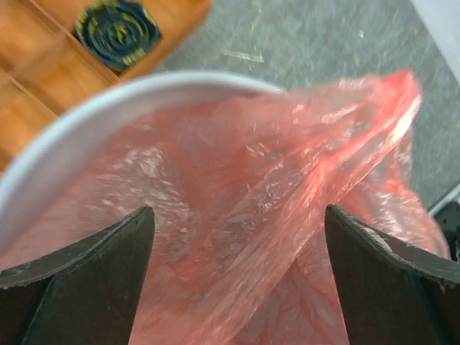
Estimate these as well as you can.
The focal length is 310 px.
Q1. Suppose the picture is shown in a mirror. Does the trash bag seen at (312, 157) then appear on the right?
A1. no

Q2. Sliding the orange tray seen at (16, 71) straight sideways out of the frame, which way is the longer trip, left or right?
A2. right

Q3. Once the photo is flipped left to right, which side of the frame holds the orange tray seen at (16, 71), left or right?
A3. right

